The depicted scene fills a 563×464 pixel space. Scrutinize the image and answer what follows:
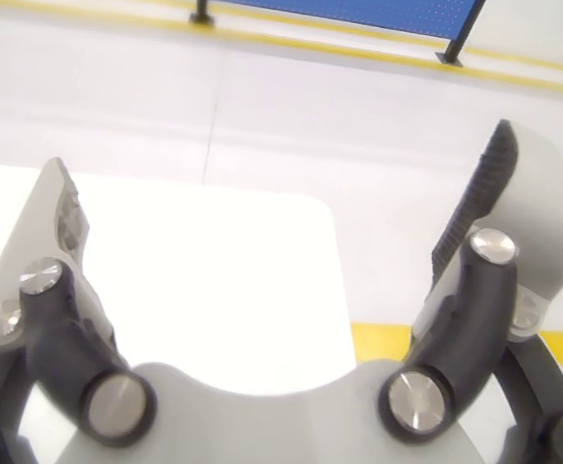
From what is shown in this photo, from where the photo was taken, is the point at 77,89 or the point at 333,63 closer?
the point at 77,89

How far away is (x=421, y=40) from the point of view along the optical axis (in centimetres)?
208.7

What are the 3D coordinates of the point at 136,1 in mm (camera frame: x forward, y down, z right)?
(1870, -1198, -785)

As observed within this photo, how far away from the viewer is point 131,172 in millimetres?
1277

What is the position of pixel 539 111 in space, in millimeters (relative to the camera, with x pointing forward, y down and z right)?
(1906, -592, 1313)

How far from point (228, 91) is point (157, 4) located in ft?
2.646

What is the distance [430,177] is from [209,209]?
122.4 centimetres

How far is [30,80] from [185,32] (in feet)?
2.410

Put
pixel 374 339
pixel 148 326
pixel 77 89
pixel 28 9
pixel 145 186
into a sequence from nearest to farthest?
pixel 148 326
pixel 145 186
pixel 374 339
pixel 77 89
pixel 28 9

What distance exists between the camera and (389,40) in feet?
6.780

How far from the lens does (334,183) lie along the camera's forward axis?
1399 mm

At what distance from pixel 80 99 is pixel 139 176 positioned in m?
0.479

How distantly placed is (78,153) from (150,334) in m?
1.129

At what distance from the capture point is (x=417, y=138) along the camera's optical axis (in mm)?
1624

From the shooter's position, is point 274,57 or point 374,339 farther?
point 274,57

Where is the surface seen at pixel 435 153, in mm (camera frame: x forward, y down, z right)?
(1580, -307, 619)

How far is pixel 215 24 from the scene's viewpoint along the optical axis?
1897 mm

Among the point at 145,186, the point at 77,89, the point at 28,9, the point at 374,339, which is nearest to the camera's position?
the point at 145,186

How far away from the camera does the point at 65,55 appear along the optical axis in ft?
5.133

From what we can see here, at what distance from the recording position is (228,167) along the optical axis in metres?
1.361

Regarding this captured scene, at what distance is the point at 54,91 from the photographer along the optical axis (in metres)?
1.445

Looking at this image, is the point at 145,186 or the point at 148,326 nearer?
the point at 148,326

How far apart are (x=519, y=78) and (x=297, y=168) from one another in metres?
1.590
